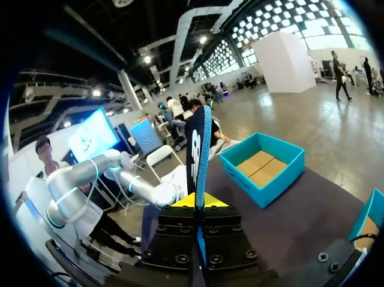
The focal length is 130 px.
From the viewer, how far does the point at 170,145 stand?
13.920ft

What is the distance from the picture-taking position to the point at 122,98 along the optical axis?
588.8 centimetres

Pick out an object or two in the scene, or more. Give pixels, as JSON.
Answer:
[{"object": "insole", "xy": [198, 149]}]

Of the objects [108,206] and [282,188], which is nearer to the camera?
[282,188]

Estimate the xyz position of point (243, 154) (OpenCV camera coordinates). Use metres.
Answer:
(0.270, 0.044, 0.766)

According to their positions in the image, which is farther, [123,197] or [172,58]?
[172,58]

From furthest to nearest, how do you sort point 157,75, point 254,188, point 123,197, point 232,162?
point 157,75 → point 123,197 → point 232,162 → point 254,188

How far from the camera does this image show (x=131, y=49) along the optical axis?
3.861 m

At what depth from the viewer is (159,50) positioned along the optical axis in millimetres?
4919

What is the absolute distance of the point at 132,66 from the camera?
5.020 meters

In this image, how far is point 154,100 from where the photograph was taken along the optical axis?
6761mm

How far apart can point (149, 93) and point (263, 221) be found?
309.20 inches

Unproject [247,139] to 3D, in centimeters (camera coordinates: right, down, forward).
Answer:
(29.0, -5.0, 74.2)

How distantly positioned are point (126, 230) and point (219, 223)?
237.2 cm

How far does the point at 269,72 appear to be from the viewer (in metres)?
4.420

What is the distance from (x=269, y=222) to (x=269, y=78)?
627.3 centimetres

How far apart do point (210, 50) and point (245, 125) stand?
619.0 centimetres

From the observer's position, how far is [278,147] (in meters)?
0.600
